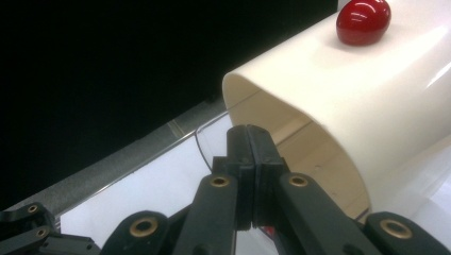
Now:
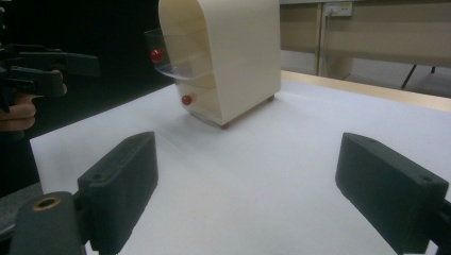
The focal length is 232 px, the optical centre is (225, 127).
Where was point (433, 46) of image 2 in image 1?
out of view
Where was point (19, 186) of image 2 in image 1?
[81, 167]
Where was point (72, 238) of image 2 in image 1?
on the gripper
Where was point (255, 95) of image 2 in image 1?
hidden
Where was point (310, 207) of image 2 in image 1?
out of view
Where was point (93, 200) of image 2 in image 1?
on the gripper
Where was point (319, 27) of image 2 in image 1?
out of view
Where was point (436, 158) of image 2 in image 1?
out of view
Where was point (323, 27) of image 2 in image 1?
out of view
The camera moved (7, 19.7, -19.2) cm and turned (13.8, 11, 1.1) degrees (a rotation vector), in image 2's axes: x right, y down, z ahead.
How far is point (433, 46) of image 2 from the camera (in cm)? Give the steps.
Same point in image 1: out of view, so can't triangulate
Depth ≈ 127.3 cm
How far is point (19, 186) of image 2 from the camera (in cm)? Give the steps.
Same point in image 1: (81, 167)
Lens distortion: small
Corrected for the turn = (81, 167) rotated by (-13.8, -11, -1.1) degrees = (-6, 245)
Disparity in y = 245 - 186 = 59 px
Pixels from centre = 245 - 127 = 118 px
Depth = (focal length * move down - pixels from centre * move ahead) / disparity = (232 * 19.7 - 118 * (-19.2)) / 59 = (4570.4 - (-2265.6)) / 59 = 6836 / 59 = 115.9 cm
